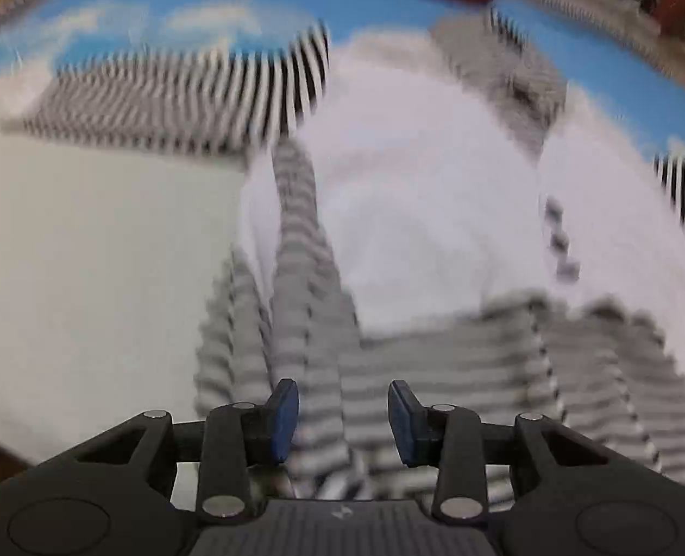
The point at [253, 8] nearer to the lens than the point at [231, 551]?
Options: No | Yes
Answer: No
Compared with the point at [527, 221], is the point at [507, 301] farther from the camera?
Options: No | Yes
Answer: No
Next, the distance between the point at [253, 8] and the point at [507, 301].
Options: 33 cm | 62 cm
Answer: 62 cm
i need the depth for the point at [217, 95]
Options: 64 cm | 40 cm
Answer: 40 cm
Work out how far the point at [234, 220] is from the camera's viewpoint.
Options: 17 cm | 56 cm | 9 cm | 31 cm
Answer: 31 cm
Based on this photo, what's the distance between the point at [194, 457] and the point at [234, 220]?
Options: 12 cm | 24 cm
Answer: 24 cm
